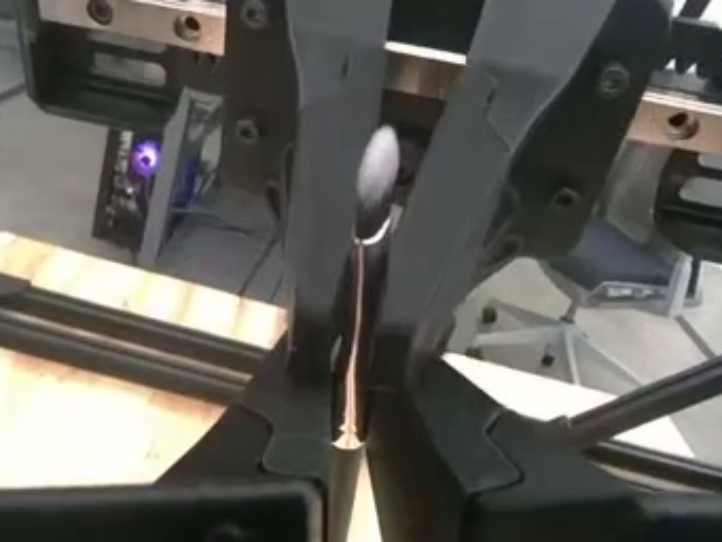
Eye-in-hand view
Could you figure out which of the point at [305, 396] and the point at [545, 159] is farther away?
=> The point at [545, 159].
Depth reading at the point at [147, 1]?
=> Around 13.9 cm.
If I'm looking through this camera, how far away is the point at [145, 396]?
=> Around 55.5 cm.
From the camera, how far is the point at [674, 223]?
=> Around 15.9 cm.
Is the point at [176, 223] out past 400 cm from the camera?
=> No.
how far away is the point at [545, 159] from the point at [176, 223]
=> Around 216.9 cm.
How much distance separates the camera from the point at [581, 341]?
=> Around 249.7 cm.
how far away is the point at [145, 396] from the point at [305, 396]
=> Around 51.5 cm.
